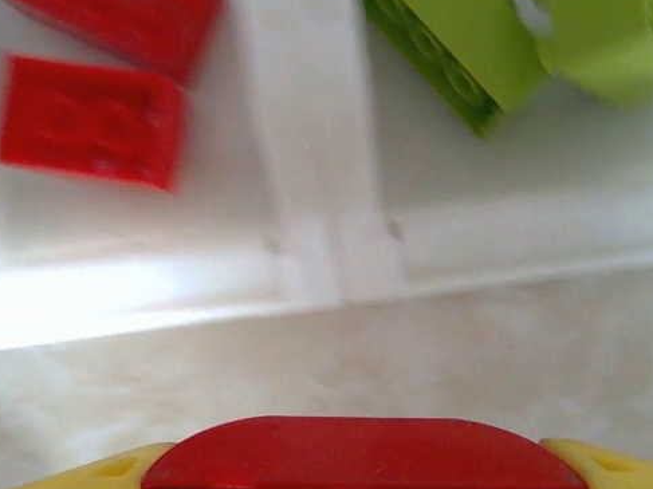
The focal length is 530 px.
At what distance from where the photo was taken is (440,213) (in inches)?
4.93

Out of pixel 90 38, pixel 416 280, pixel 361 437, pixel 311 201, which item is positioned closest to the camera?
pixel 361 437

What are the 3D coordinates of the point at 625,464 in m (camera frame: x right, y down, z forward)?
(0.045, 0.033, 0.075)

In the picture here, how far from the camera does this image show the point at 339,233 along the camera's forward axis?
0.118m

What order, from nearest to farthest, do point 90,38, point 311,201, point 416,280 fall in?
point 311,201, point 416,280, point 90,38

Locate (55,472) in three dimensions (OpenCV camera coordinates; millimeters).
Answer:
(-91, 76, 174)

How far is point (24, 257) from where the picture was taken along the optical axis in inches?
6.95

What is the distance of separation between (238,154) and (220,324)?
56mm

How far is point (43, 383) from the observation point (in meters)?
0.176

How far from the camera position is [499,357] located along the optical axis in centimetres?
16.7

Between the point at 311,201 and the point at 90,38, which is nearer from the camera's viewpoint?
the point at 311,201

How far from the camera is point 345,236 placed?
0.391ft

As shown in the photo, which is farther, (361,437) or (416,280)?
(416,280)

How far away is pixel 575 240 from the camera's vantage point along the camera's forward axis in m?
0.131

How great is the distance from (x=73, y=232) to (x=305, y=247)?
9.6cm

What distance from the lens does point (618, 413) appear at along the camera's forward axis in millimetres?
164

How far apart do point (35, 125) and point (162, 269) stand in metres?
0.063

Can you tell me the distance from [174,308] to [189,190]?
51 mm

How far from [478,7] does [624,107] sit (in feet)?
0.211

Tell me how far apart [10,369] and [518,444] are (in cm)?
17.0

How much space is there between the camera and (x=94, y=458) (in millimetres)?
174

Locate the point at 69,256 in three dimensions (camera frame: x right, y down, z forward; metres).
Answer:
(-0.085, 0.004, 0.176)

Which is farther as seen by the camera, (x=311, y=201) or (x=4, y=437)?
(x=4, y=437)
